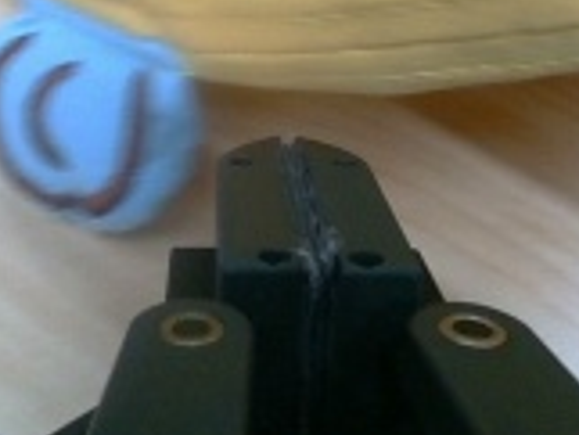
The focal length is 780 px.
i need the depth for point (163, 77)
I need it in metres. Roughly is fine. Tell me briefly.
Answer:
I'd say 0.11 m.
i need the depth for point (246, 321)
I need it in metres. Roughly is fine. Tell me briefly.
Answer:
I'd say 0.08 m.
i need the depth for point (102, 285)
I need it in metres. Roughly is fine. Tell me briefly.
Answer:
I'd say 0.13 m.
